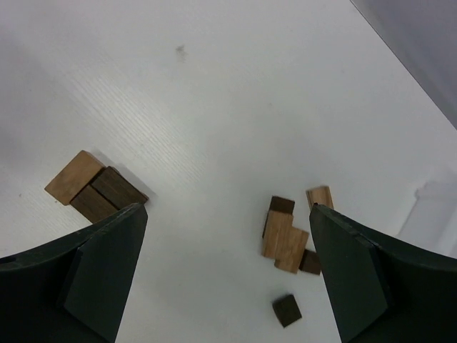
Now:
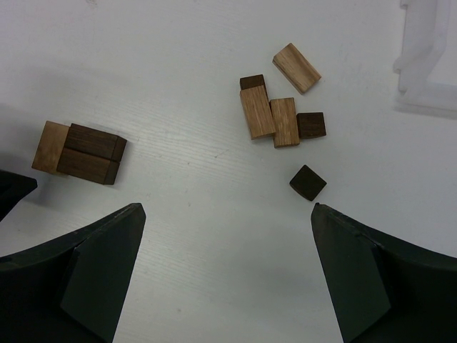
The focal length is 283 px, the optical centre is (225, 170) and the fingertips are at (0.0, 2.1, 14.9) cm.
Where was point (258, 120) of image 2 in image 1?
[276, 244]
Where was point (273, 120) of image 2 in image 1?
[286, 247]
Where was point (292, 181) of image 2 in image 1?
[276, 304]
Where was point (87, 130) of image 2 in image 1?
[120, 180]
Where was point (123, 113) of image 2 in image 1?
[160, 173]
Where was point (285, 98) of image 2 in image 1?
[303, 231]
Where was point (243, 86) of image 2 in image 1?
[275, 205]
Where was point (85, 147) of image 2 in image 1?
[110, 195]
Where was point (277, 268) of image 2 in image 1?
out of view
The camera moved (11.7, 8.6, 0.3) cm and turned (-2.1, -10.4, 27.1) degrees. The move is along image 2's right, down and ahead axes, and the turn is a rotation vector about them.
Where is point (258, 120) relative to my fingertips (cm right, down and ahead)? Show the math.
Same point in image 1: (276, 244)
Lens distortion: small
With the camera's turn undone = (276, 244) rotated by (2.1, 10.4, -27.1) degrees = (357, 192)
Disparity in x = 357 − 258 = 99 px
Pixels from centre = 357 − 225 = 132 px
Depth = (focal length × move right − pixels from centre × move ahead) / disparity = (283 × 11.7 − 132 × 0.3) / 99 = (3311.1 − 39.6) / 99 = 3271.5 / 99 = 33.0 cm
Right of the camera = (x − centre x) × depth / focal length = (258 − 225) × 33.0 / 283 = 3.8 cm
Down from the camera = (y − centre y) × depth / focal length = (120 − 170) × 33.0 / 283 = -5.8 cm
Offset = (right, down, depth) − fingertips = (3.8, -5.8, 33.0) − (0.0, 2.1, 14.9) = (3.8, -7.9, 18.1) cm
Between the fingers? no
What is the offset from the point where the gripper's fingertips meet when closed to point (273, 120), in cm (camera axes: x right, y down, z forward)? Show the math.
Same point in image 1: (286, 247)
Lens distortion: small
With the camera's turn undone = (286, 247) rotated by (2.1, 10.4, -27.1) degrees = (369, 190)
Disparity in x = 369 − 273 = 96 px
Pixels from centre = 369 − 225 = 144 px
Depth = (focal length × move right − pixels from centre × move ahead) / disparity = (283 × 11.7 − 144 × 0.3) / 96 = (3311.1 − 43.2) / 96 = 3267.9 / 96 = 34.0 cm
Right of the camera = (x − centre x) × depth / focal length = (273 − 225) × 34.0 / 283 = 5.8 cm
Down from the camera = (y − centre y) × depth / focal length = (120 − 170) × 34.0 / 283 = -6.0 cm
Offset = (right, down, depth) − fingertips = (5.8, -6.0, 34.0) − (0.0, 2.1, 14.9) = (5.8, -8.1, 19.1) cm
Between the fingers? no
